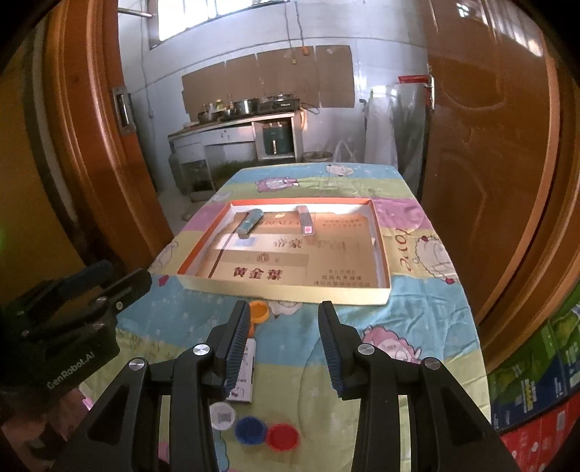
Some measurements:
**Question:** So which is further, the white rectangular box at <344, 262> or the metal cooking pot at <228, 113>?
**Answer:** the metal cooking pot

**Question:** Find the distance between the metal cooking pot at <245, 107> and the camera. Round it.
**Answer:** about 1.58 m

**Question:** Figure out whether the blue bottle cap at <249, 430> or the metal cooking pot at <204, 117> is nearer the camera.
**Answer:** the blue bottle cap

